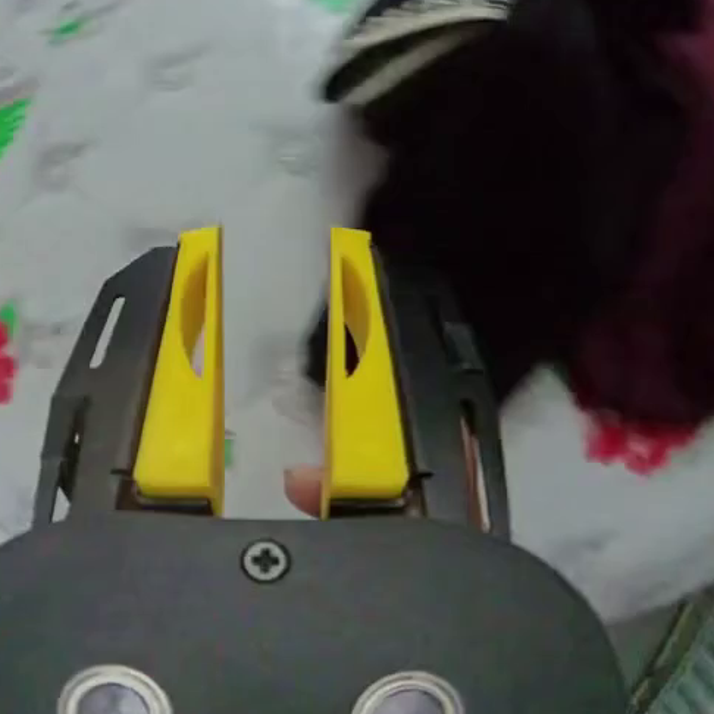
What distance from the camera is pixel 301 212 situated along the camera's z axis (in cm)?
27.2

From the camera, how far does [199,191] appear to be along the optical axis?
26.9cm

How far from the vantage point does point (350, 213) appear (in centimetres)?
27.1

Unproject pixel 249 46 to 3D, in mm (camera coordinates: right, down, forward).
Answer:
(-76, -243, 256)

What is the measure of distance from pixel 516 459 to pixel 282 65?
339 millimetres

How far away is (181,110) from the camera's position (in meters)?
0.26

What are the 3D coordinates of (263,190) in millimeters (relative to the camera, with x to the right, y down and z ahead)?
(-64, -116, 269)

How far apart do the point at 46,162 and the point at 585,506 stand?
0.53 metres

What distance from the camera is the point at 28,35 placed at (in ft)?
0.82

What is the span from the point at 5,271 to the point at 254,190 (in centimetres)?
24.8

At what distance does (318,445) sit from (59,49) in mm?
441

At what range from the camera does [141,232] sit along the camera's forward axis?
272 mm

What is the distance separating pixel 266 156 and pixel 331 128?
2.04 inches

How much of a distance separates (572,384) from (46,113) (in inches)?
19.72

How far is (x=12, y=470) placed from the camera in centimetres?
29.5

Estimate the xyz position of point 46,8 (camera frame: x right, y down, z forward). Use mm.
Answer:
(-326, -365, 246)

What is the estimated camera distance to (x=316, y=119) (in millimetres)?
264

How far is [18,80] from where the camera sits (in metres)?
0.26
